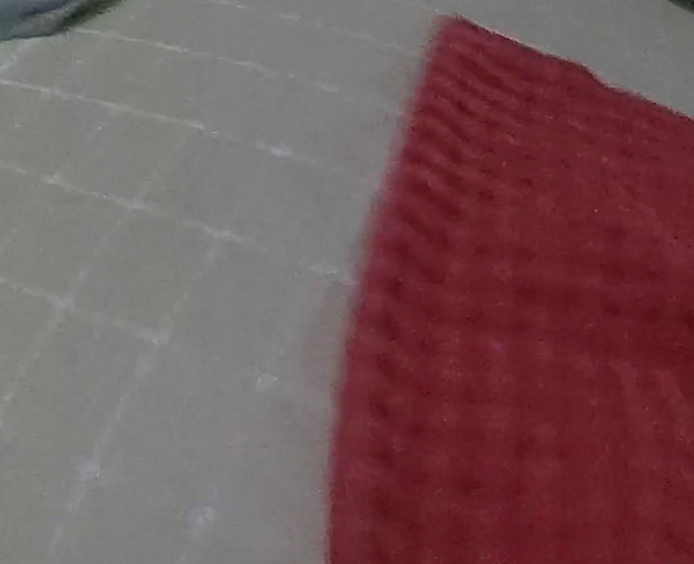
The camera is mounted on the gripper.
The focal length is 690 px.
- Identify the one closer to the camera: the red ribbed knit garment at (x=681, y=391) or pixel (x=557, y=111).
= red ribbed knit garment at (x=681, y=391)
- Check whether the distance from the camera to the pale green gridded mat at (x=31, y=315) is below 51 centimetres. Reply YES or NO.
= YES
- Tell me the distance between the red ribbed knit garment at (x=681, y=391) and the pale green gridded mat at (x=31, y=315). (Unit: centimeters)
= 23.2
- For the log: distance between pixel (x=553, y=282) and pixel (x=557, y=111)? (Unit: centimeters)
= 10.7
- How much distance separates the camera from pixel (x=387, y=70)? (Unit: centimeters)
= 31.8
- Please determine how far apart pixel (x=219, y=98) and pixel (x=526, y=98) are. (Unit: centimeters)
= 13.9
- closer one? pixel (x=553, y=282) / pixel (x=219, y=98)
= pixel (x=553, y=282)
